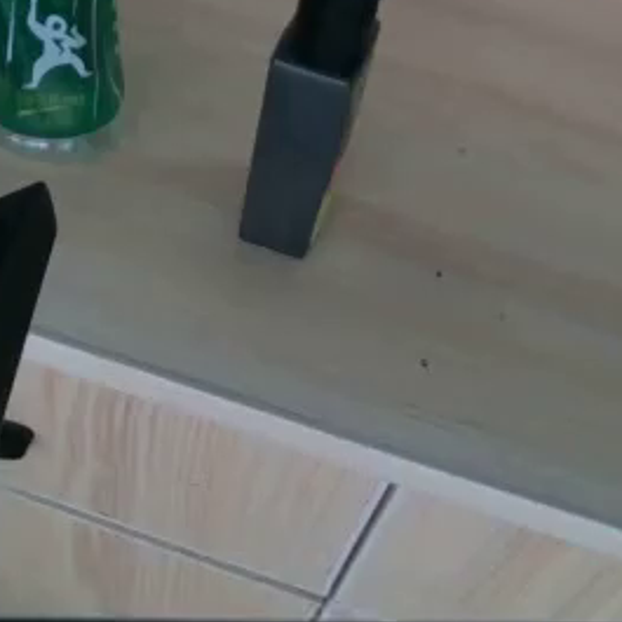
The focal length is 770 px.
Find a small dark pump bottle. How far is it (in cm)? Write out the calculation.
Pixel: (320, 57)
Opposite edges: (269, 74), (357, 99)
Size in the image = √((357 - 269)² + (99 - 74)²) = 91 px
Real size ≈ 3.5 cm
Distance from the camera = focal length · real size / size in the image = 770 · 3.5 / 91 = 29.6 cm
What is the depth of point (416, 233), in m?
0.40
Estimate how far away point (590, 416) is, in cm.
34.1
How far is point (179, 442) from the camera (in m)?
0.35
